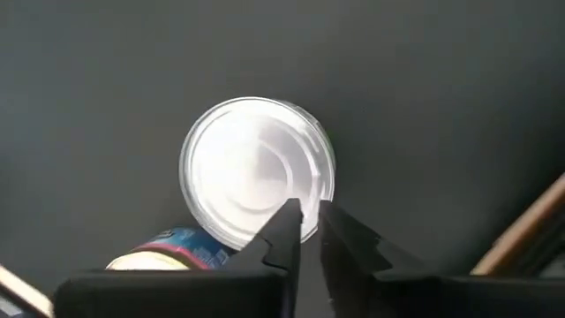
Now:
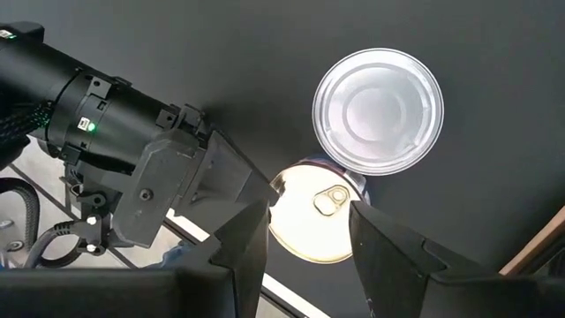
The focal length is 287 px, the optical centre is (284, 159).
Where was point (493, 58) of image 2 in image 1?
[390, 122]
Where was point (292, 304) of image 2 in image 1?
out of view
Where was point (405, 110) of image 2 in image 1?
[291, 177]
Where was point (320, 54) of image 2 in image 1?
[204, 93]
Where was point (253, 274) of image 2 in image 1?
on the gripper
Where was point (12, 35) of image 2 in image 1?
moved
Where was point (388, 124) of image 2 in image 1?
[272, 192]
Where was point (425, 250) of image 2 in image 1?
on the gripper
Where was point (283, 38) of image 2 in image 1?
[160, 67]
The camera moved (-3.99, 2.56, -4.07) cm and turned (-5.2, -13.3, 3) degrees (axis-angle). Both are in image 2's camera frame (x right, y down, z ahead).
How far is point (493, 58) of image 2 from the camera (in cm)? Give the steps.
Same point in image 1: (390, 122)
Lens distortion: small
Without the rotation = (390, 122) rotated by (5.2, 13.3, -3) degrees = (474, 80)
Shift in y = 80 − 58 = 22 px
Pixels from centre = 80 − 159 = -79 px
Depth = (focal length × move down − pixels from centre × move ahead) / shift = (287 × 2.56 − (-79) × (-4.07)) / 22 = (734.72 − 321.53) / 22 = 413.19 / 22 = 18.8 cm
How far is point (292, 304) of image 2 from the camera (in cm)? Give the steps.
Same point in image 1: out of view, so can't triangulate
Estimated depth ≈ 32.6 cm
